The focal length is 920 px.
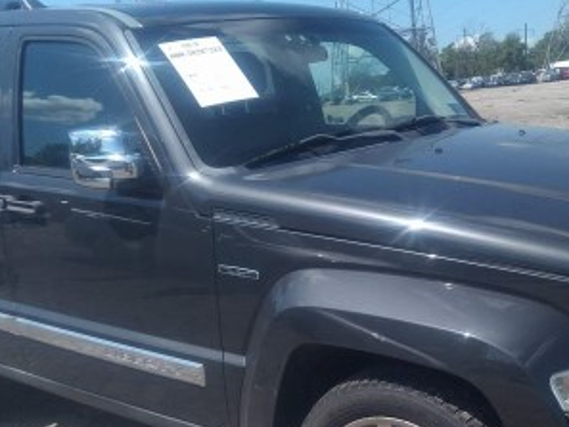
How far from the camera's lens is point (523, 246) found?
248cm

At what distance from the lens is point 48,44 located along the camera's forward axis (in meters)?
3.89

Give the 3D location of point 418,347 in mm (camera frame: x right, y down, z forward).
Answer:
(371, 371, 2522)

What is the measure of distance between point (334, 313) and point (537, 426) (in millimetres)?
687

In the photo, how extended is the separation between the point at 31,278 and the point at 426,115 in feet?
6.04

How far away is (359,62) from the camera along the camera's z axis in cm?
428

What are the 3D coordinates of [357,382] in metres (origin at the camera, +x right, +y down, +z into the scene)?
(0.22, 0.51, 2.77)

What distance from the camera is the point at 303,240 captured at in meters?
2.89

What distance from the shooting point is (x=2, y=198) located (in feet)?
12.9

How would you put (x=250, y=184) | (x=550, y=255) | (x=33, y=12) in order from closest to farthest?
(x=550, y=255) < (x=250, y=184) < (x=33, y=12)

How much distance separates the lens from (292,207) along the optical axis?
9.65 ft

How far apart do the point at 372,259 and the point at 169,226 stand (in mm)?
848

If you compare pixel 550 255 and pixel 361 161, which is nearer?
pixel 550 255

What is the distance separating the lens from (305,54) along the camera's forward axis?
13.1ft

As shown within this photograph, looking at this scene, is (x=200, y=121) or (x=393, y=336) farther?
(x=200, y=121)

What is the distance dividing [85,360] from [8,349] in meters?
0.59

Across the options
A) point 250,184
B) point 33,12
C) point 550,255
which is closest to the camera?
point 550,255

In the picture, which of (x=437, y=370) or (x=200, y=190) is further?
(x=200, y=190)

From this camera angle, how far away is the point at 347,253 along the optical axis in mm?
2793

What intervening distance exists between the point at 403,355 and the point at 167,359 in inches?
43.3

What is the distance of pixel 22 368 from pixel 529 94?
43.2m

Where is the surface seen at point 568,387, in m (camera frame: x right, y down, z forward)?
(0.73, 0.45, 2.34)

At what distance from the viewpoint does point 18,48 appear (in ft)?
13.2
